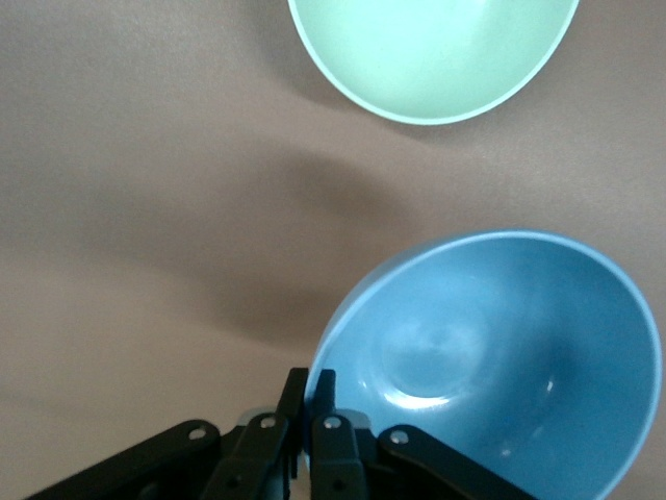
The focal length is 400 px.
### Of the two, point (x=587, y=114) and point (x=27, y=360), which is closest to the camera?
Point (x=587, y=114), I think.

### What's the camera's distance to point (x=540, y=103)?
I'd say 25 centimetres.

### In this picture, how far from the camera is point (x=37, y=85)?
Approximately 23 centimetres.

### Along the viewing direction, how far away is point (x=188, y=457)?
It's 10 centimetres away.

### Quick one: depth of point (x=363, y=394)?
Close to 19 centimetres.

